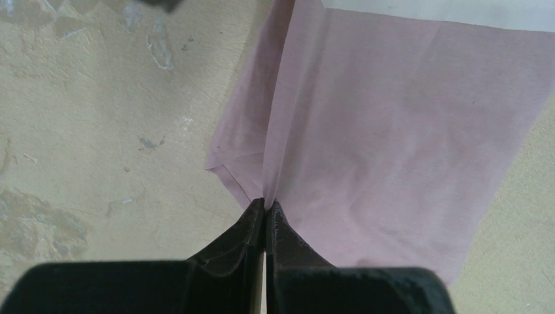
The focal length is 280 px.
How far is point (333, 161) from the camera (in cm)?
17.7
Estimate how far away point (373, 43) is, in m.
0.148
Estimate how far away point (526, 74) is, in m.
0.147
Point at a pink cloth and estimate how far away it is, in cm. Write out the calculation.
Position in the image: (382, 111)
Edges: (248, 61), (503, 175)
Size in the image = sqrt((503 - 248)**2 + (175 - 61)**2) = 279 px
Physical size ~ 17.1 cm
Distance from the camera = focal length * physical size / size in the image = 280 * 17.1 / 279 = 17.2 cm
